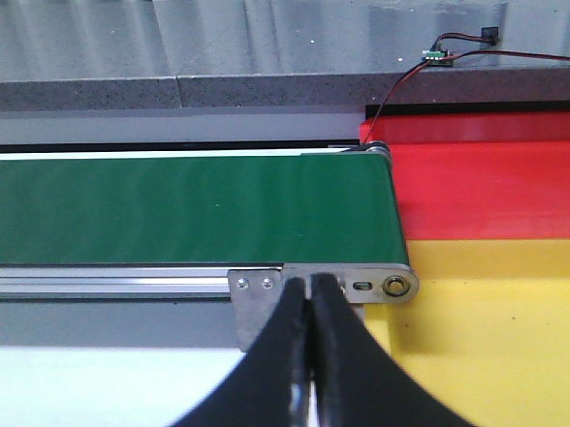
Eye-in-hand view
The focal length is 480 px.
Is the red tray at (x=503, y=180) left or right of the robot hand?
Going by the photo, right.
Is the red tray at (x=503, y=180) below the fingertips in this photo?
No.
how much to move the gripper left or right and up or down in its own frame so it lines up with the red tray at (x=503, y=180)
The gripper should go 0.198 m to the right and 0.100 m down.
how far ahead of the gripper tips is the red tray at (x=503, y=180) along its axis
0.369 m along the approach axis.
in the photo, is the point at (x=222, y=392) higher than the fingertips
No.
